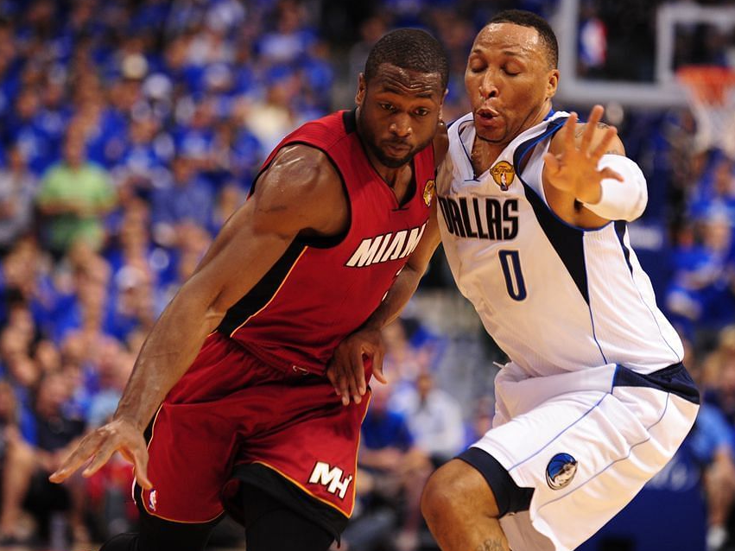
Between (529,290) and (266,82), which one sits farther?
(266,82)

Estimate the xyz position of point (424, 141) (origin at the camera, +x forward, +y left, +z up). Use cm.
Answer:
(445, -19, 45)

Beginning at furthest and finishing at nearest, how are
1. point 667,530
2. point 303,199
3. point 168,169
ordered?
point 168,169, point 667,530, point 303,199

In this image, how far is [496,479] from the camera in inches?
166

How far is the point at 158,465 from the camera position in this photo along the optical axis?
4.57 metres

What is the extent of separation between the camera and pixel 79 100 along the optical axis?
14326 millimetres

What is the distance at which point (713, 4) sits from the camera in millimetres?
12872

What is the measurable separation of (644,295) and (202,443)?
5.37 ft

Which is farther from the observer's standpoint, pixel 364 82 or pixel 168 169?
pixel 168 169

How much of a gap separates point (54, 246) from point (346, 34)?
25.0ft

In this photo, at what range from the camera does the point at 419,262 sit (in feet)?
17.0

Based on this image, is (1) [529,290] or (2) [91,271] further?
(2) [91,271]

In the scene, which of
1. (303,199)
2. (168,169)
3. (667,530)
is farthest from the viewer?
(168,169)

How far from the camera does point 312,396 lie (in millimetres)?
4655

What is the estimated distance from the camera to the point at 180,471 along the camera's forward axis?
4.52 meters

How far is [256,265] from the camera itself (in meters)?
4.20

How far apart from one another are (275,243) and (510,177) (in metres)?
0.87

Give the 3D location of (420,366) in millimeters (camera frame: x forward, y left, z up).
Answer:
(12219, -490, -847)

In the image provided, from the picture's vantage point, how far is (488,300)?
474cm

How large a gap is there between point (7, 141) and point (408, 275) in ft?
32.5

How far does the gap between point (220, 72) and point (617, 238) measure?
39.4 ft

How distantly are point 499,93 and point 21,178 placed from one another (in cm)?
950

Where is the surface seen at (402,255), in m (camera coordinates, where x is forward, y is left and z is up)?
(4.73, -0.12, 0.07)
